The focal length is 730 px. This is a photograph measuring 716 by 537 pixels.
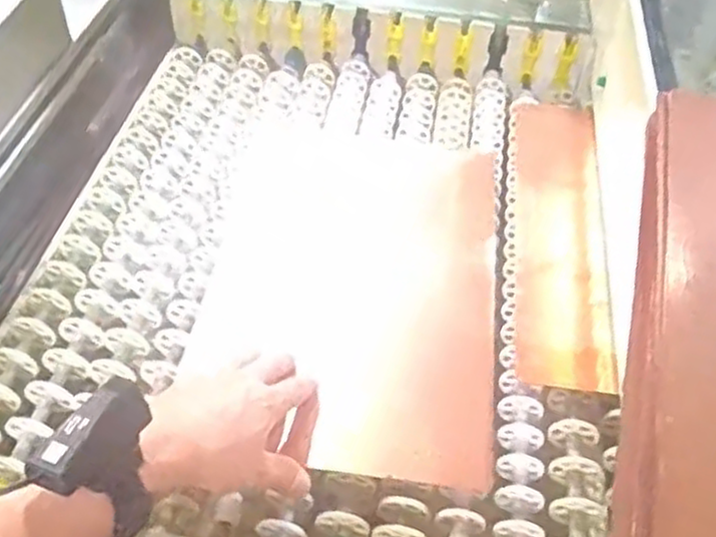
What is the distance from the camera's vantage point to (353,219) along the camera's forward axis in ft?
2.52

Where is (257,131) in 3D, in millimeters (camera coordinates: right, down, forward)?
(-118, -161, 861)

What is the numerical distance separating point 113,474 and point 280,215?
1.292ft

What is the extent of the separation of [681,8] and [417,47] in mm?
330

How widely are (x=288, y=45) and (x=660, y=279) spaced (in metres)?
0.66

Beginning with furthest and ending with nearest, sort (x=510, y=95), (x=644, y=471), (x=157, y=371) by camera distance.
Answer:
(x=510, y=95) → (x=157, y=371) → (x=644, y=471)

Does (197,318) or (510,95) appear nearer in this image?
(197,318)

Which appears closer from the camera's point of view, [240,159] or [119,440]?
[119,440]

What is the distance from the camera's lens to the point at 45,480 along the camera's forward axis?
39.2 cm

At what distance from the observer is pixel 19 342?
2.167ft

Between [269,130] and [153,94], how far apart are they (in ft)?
0.52

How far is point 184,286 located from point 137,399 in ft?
0.92

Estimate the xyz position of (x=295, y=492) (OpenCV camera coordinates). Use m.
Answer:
(-0.047, 0.169, 0.555)

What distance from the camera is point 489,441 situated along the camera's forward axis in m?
0.60

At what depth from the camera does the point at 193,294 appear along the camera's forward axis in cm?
70.0

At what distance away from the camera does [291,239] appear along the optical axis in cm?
74.3

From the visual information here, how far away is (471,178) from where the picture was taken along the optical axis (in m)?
0.81

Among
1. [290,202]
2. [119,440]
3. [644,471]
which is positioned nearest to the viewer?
[644,471]

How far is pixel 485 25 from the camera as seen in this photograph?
92.4 centimetres

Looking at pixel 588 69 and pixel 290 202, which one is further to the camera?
pixel 588 69

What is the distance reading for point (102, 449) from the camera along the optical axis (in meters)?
0.41

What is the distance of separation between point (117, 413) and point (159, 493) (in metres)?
0.07

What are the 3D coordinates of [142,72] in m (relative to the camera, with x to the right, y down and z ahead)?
(-0.295, -0.269, 1.007)
